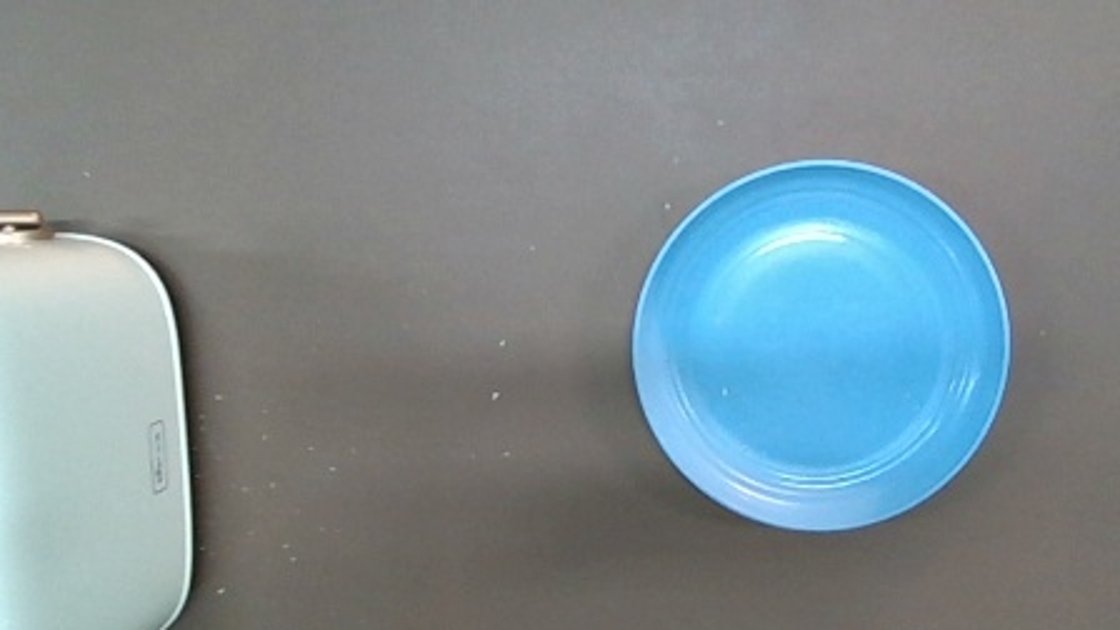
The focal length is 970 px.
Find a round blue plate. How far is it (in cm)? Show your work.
Pixel: (821, 343)
Edges: (631, 346), (1011, 346)
Span in the image = 1011 - 631 = 380 px
True span ~ 20.1 cm
Distance from the camera = focal length * true span / span in the image = 970 * 20.1 / 380 = 51.3 cm
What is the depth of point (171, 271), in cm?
53.8
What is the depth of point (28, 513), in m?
0.405
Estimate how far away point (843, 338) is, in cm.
52.7
